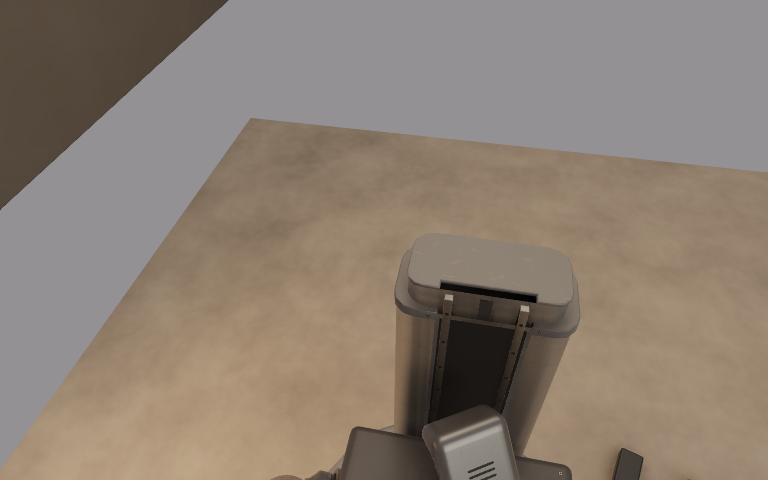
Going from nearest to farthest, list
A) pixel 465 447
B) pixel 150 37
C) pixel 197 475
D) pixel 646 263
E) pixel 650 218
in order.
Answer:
pixel 465 447, pixel 197 475, pixel 150 37, pixel 646 263, pixel 650 218

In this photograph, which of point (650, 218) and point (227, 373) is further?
point (650, 218)

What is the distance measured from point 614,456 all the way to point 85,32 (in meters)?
1.81

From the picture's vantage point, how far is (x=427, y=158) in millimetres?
2532

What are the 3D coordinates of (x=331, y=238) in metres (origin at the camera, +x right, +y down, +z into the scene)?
(-0.209, -0.006, 2.141)

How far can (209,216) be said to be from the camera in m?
2.24

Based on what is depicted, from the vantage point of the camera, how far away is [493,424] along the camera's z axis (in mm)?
650

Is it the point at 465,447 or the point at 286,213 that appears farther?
the point at 286,213

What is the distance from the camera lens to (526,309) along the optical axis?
65.0cm

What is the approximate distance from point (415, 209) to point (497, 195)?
37.0cm

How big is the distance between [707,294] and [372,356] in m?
1.22

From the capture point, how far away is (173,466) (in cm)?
148.6

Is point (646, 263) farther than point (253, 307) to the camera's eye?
Yes

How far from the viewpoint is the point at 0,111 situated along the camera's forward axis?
1160 mm

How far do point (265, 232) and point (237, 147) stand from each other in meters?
0.65

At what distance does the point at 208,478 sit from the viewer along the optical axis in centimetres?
146.2

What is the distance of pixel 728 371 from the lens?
1.70 m

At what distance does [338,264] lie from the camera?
2038 millimetres

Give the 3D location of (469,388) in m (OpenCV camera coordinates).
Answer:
(0.125, 0.218, 0.790)

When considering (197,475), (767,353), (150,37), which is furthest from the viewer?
(767,353)

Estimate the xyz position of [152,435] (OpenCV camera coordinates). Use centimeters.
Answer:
(-66.6, 56.3, 155.1)

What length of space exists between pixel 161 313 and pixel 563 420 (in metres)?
1.36

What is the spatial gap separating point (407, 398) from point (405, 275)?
23.5 centimetres
